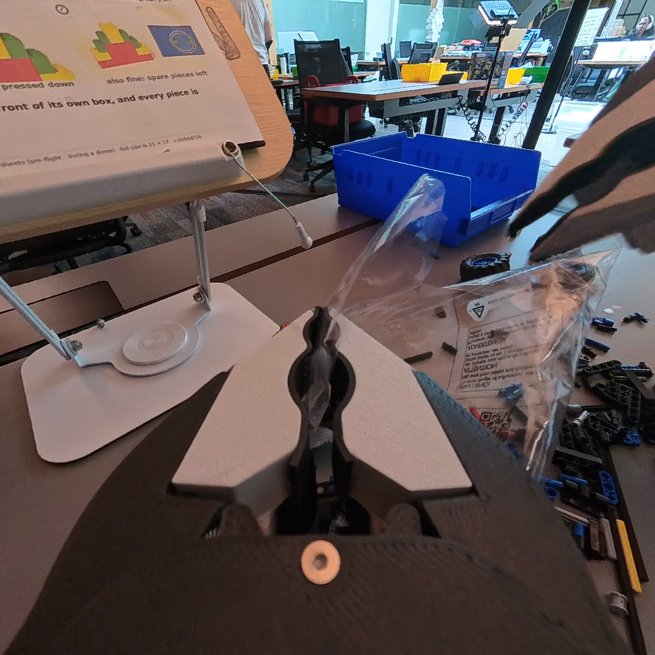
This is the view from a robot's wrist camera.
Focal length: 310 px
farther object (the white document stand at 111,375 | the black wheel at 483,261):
the black wheel
